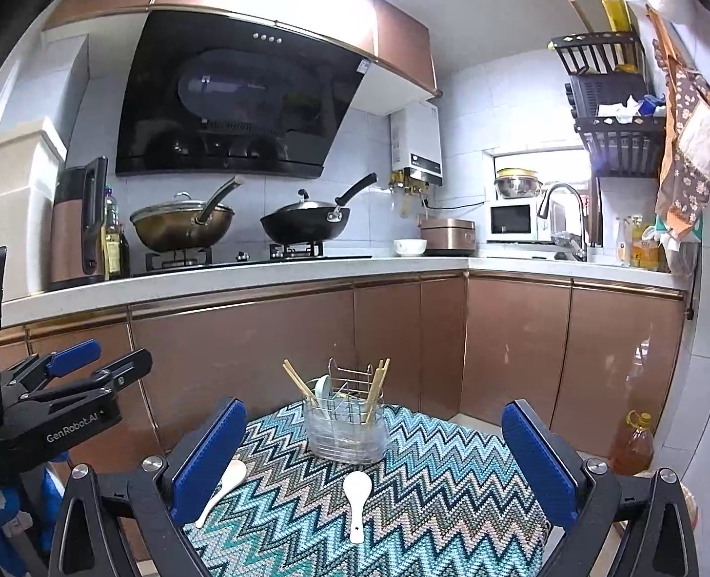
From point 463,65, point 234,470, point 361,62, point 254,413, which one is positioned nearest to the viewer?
point 234,470

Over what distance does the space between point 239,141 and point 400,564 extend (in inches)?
48.94

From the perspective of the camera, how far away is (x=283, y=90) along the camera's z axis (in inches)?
34.10

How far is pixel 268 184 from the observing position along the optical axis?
1.207 metres

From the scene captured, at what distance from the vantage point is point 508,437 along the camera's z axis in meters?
0.093

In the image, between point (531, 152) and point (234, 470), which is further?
point (531, 152)

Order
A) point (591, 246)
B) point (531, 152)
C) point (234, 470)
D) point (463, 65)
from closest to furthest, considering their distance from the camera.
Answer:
point (234, 470) < point (591, 246) < point (531, 152) < point (463, 65)

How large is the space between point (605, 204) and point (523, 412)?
1609mm

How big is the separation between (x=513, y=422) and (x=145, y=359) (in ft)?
0.719

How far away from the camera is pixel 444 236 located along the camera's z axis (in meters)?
1.552

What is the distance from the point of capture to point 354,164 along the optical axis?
4.879 feet

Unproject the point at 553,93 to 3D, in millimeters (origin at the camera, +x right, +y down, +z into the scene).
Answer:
(1096, -1158, 1165)

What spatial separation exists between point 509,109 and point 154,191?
1.881m

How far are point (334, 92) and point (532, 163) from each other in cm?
117.2

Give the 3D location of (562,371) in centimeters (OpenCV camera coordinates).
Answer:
(75.1, 29.1, 87.4)

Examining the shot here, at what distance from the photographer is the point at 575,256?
1087 millimetres

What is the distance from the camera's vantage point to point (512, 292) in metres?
1.029

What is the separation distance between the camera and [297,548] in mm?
267

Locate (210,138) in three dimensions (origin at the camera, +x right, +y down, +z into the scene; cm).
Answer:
(-52.4, -55.0, 90.1)

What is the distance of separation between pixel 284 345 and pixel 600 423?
1.103 m

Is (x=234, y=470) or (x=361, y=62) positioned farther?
(x=361, y=62)

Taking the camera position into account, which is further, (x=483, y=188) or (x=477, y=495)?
(x=483, y=188)

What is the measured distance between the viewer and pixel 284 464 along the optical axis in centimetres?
45.3
